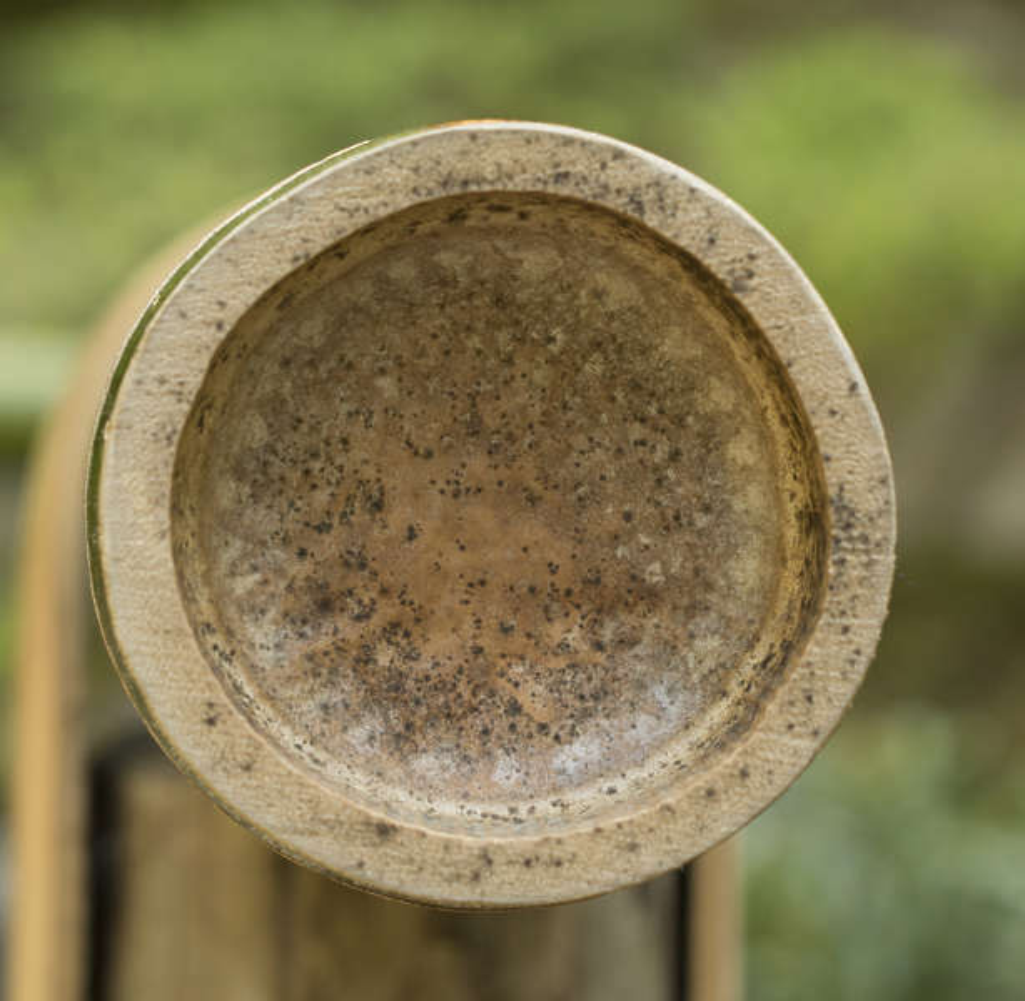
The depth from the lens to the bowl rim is 192 mm.
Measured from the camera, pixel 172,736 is 190 mm away.
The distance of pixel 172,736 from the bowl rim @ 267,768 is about 11 mm.
